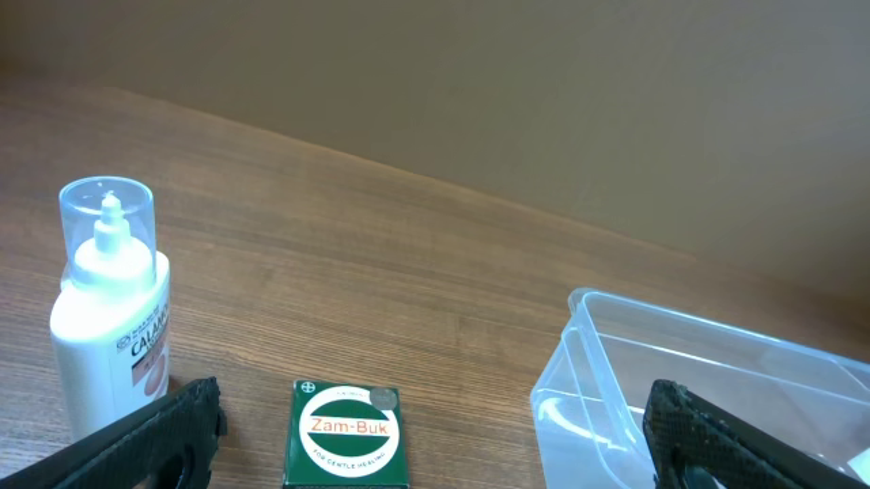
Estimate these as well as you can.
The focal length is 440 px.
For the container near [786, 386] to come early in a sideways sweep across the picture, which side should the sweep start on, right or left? right
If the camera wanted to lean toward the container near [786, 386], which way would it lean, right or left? right
